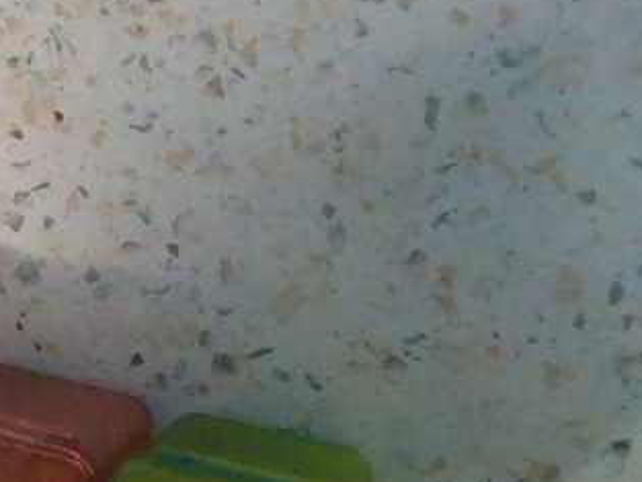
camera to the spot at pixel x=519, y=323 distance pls 3.8 inches
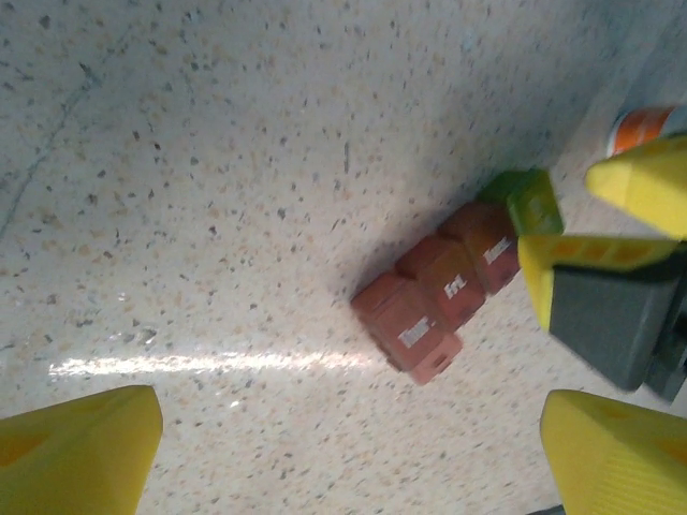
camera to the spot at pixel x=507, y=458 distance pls 10.8 inches
